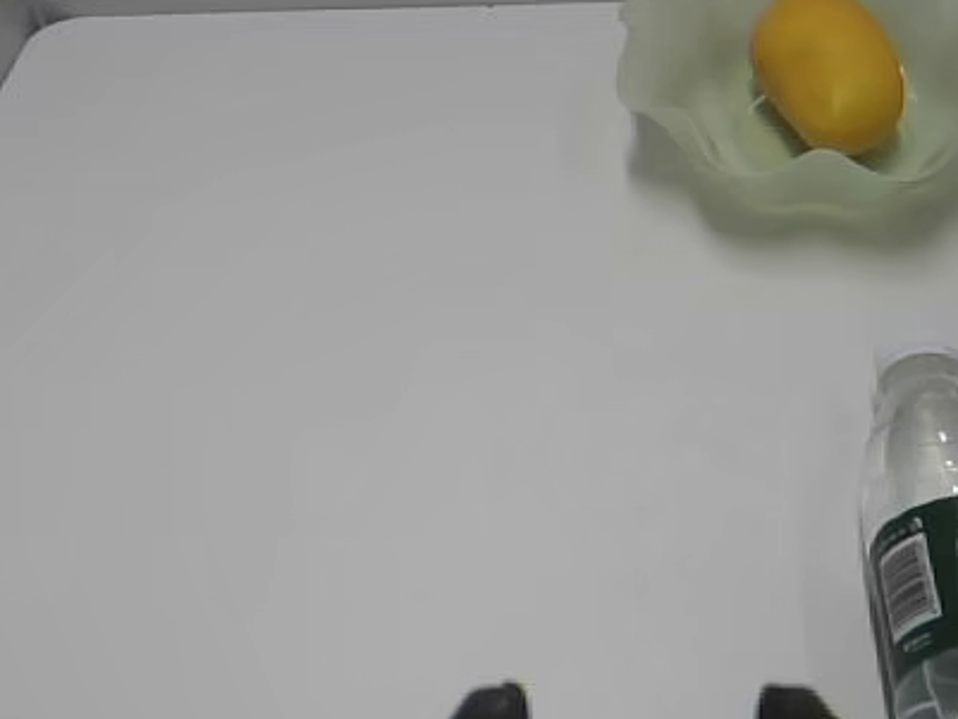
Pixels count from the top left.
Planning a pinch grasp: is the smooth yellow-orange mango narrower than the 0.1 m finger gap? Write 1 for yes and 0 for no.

1

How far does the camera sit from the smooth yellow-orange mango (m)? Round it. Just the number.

0.56

